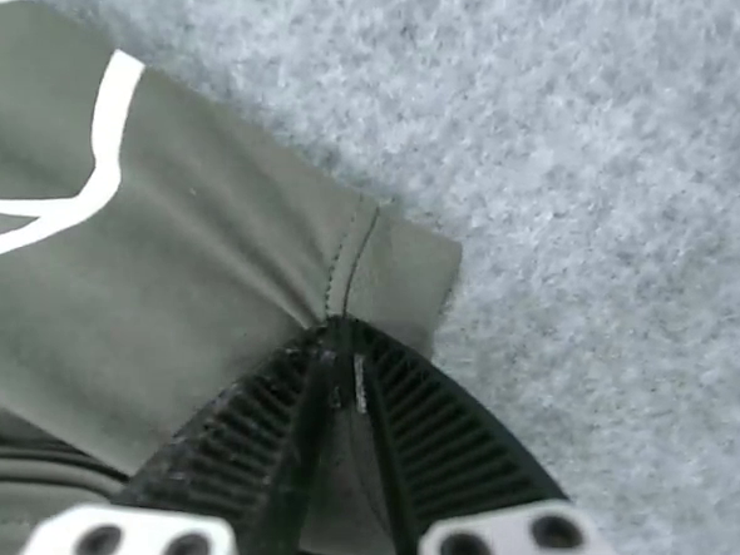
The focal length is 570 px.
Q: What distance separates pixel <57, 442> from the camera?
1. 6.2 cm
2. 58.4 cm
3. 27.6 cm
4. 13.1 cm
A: 4
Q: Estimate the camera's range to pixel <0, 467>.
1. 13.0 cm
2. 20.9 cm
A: 1
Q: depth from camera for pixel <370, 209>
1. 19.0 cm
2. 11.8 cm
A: 2
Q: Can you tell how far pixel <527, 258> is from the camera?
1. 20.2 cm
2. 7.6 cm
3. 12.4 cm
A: 3
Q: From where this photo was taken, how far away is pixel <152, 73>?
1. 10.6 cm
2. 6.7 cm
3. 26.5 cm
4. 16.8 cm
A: 1
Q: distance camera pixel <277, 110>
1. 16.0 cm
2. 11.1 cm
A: 2
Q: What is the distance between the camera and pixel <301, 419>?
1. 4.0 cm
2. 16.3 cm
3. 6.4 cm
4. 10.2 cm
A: 4
